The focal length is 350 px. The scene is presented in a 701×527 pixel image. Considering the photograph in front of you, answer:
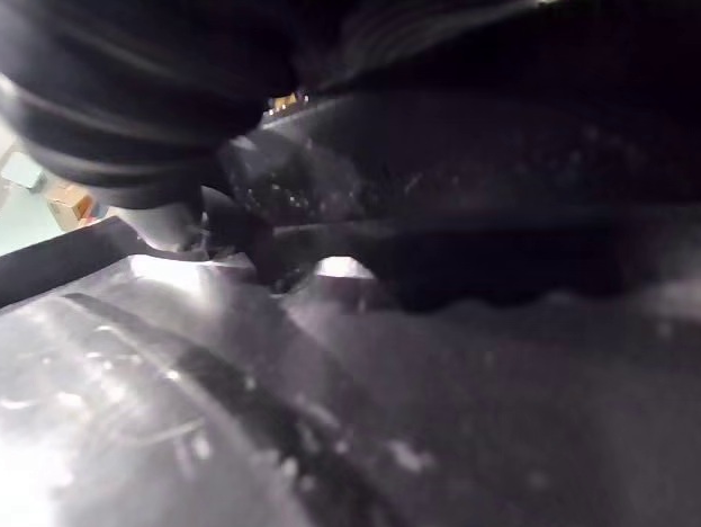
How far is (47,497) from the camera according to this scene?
127 millimetres

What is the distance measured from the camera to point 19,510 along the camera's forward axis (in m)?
0.124

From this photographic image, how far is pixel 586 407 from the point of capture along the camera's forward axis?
117mm

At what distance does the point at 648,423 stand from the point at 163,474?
0.167m

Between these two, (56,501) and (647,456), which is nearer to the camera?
(647,456)

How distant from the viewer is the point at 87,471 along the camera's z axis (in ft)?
0.427

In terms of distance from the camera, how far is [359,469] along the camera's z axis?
119 millimetres

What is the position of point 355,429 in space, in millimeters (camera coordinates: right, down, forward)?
(2, 65, 136)

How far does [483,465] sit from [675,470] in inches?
1.96

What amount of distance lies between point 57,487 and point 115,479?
0.078ft

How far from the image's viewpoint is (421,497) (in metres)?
0.111

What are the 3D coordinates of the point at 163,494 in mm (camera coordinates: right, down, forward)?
(-68, 85, 123)

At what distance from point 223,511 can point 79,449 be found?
0.069 m

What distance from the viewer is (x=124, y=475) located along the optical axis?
0.429 ft

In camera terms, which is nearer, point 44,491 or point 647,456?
point 647,456

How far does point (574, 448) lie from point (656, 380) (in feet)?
0.121

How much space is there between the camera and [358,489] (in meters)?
0.112

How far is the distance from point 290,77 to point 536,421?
0.150 metres

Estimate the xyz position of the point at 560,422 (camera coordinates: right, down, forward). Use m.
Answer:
(0.068, 0.052, 0.115)

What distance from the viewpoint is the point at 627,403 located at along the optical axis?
113 mm
